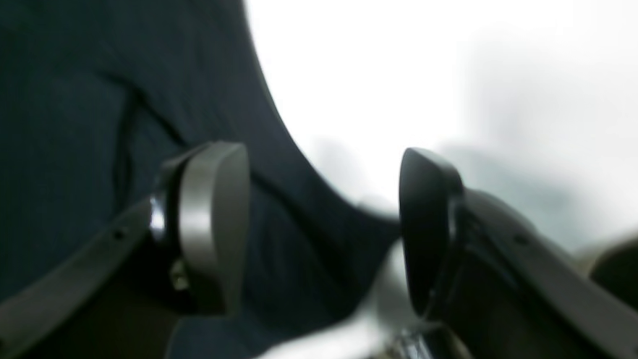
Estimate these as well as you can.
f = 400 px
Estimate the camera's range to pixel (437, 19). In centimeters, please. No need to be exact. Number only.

16

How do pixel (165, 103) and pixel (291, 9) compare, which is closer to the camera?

pixel (291, 9)

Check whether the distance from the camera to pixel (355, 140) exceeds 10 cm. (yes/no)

Yes.

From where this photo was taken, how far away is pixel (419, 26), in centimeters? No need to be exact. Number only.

16

